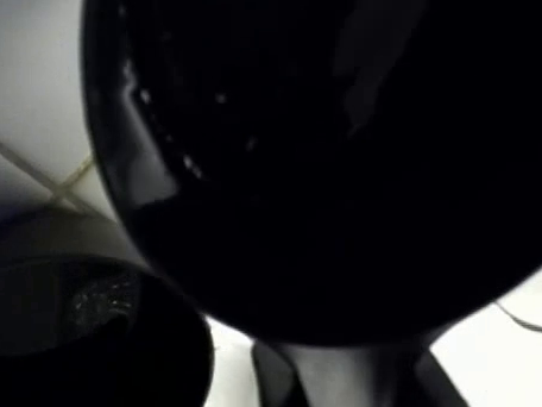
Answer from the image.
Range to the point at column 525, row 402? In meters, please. 0.310 meters
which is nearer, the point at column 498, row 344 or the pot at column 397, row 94 the pot at column 397, row 94
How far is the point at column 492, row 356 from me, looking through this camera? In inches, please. 11.5 inches
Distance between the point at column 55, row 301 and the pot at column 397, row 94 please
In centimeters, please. 11.8 centimeters
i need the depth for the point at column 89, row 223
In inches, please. 8.8 inches
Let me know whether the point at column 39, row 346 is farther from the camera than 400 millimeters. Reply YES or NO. NO
